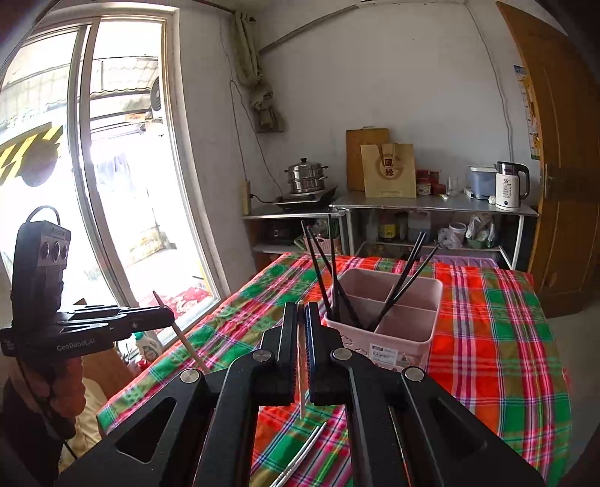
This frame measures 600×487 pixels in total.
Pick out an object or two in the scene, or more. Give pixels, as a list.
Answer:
- window [93,168]
- wooden chopstick [184,339]
- white chopstick [302,374]

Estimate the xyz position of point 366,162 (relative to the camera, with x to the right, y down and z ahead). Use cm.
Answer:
(39.5, -51.5, 122.6)

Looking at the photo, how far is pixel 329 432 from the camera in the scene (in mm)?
232

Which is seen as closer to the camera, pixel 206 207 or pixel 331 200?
pixel 206 207

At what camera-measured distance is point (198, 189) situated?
127.8cm

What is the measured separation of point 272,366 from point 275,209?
4.892 feet

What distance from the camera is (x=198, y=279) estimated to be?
2244 millimetres

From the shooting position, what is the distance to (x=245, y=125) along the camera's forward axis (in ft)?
4.77

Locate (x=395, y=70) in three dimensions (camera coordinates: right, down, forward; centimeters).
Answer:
(65.9, -122.4, 109.1)

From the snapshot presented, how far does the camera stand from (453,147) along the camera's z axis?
1.14 m

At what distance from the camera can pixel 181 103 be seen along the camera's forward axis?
3.487 feet

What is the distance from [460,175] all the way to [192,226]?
5.899ft

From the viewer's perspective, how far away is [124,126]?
2058 millimetres

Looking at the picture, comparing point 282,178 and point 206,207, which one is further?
point 282,178

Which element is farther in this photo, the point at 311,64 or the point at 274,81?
the point at 274,81

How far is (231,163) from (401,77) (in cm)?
131.5

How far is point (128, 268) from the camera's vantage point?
9.004 ft

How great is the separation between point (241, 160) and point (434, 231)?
1405 millimetres
